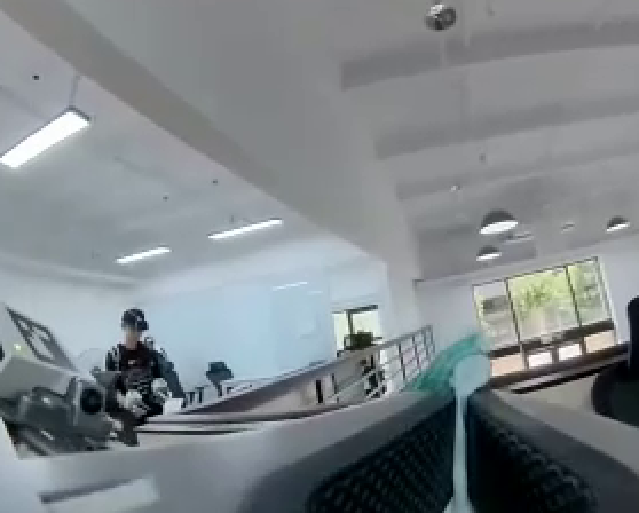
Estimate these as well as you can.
- depth at the spot at x=452, y=152 (feet): 15.5
- camera depth of the spot at x=406, y=133 (feet): 14.8
- depth reading for the spot at x=553, y=285 (feet): 19.3
- the spot at x=314, y=195 camera distance (feet): 9.2
